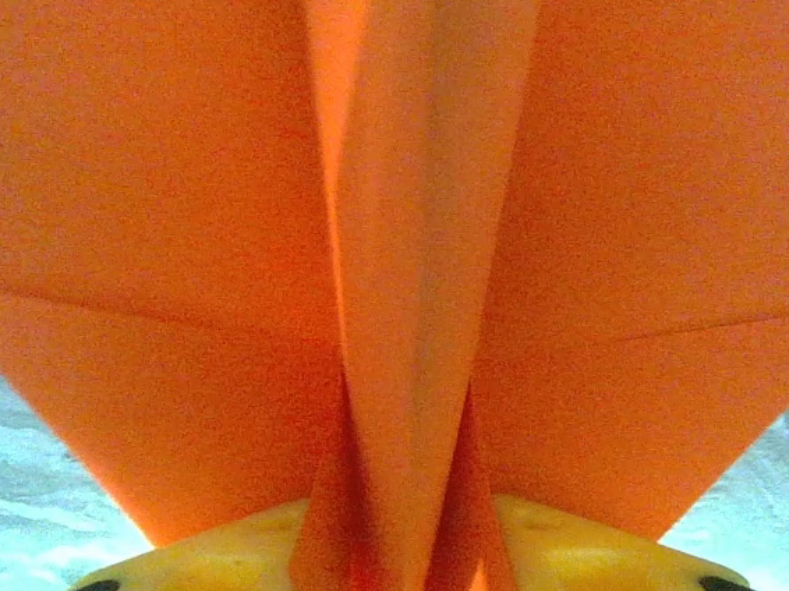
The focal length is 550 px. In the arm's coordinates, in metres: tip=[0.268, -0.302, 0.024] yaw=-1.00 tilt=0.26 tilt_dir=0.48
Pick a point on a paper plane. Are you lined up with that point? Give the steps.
Paper plane: pixel (155, 264)
Spot straight below the gripper: (404, 525)
Gap right in the picture ~ -0.038 m
Gap up in the picture ~ 0.045 m
Picture right, in the arm's axes = (cos(yaw), sin(yaw)) = (cos(-1.00), sin(-1.00)) = (0.540, -0.841)
Picture up, in the arm's axes = (-sin(yaw), cos(yaw)) = (0.841, 0.540)
Move = gap right * picture right + gap up * picture up = -0.038 * (0.540, -0.841) + 0.045 * (0.841, 0.540) = (0.017, 0.056) m
Target = tip + move = (0.268, -0.302) + (0.017, 0.056) = (0.285, -0.246) m
Length of the move = sqrt(0.017**2 + 0.056**2) = 0.059 m
Lined up (within 0.02 m)? 0.059 >= 0.02, so no
